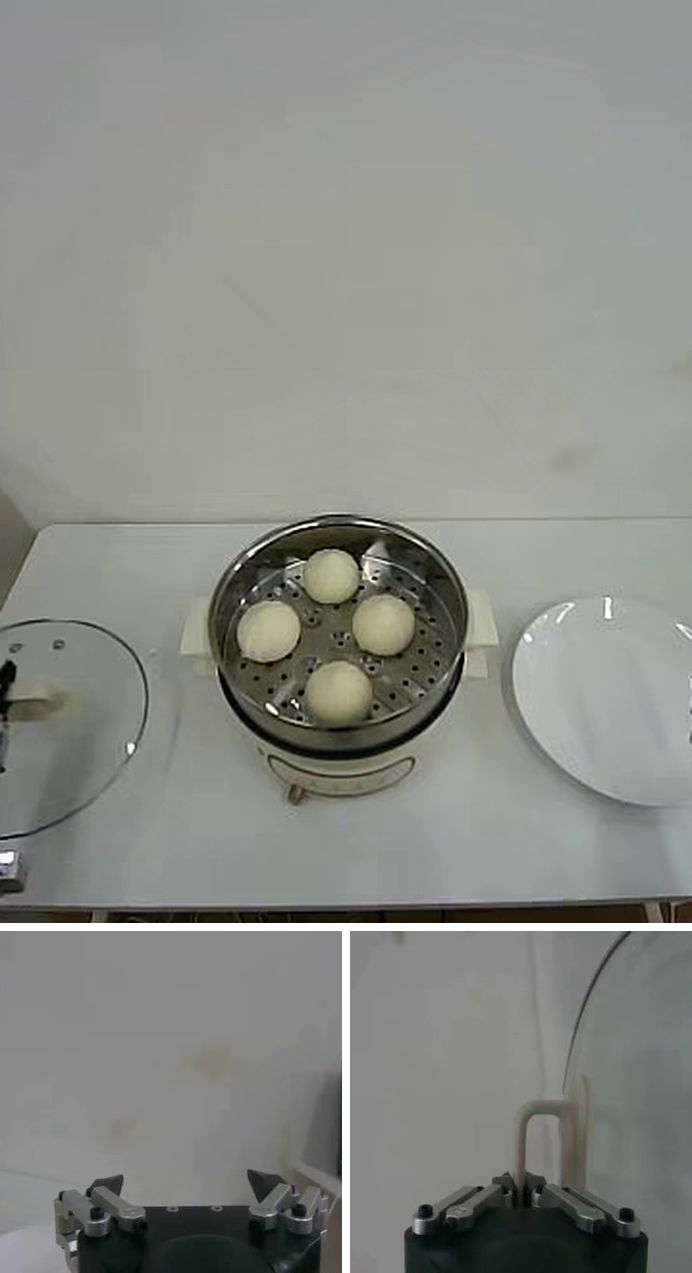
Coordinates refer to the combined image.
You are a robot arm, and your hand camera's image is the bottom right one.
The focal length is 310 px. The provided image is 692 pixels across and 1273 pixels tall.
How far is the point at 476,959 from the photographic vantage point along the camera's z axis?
22.57 inches

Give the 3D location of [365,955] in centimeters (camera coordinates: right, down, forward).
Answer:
(-29.2, -27.4, 55.5)

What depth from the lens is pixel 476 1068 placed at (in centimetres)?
58.8

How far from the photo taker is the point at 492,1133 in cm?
60.0

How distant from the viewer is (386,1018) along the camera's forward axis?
1.858 feet

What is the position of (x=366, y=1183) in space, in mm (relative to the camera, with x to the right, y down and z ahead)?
(-303, 160, 583)

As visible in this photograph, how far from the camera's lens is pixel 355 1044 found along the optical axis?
1.849 ft

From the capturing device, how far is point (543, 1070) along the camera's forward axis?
0.597 meters

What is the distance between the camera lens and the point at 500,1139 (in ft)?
1.975

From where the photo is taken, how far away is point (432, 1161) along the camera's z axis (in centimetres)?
59.2

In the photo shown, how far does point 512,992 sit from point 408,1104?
0.964 ft

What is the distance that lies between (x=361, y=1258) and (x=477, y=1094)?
40.4 centimetres

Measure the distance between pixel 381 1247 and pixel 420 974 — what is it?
540 mm

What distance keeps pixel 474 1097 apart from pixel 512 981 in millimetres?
233
